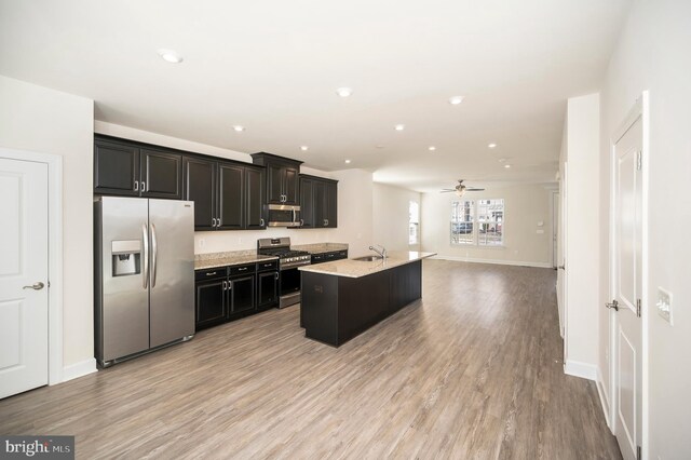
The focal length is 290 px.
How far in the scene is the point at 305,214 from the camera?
618 centimetres

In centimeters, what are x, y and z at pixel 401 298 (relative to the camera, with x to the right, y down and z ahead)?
(95, 117, 501)

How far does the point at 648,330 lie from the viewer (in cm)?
141

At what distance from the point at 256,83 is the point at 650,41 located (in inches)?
103

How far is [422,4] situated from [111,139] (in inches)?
140

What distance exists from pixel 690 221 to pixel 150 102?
401cm

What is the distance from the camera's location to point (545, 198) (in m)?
9.52

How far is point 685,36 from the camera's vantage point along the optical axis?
1074 mm

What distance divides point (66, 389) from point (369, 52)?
3911 millimetres

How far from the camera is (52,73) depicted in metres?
2.48

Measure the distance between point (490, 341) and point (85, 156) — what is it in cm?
501

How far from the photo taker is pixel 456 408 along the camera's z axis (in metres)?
2.39

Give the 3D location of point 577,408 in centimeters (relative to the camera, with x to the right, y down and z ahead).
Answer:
(188, 145, 239)

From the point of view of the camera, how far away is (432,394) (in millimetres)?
2586

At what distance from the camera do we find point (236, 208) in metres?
4.82

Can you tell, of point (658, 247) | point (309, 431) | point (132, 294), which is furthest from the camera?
point (132, 294)

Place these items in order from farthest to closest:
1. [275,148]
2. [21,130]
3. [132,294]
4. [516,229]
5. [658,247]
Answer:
[516,229]
[275,148]
[132,294]
[21,130]
[658,247]

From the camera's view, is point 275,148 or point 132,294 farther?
point 275,148

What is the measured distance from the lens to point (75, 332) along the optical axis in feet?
9.52

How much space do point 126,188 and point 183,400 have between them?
2502 mm

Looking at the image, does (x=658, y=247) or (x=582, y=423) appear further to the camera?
(x=582, y=423)

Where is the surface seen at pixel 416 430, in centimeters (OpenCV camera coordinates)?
(51, 145, 213)
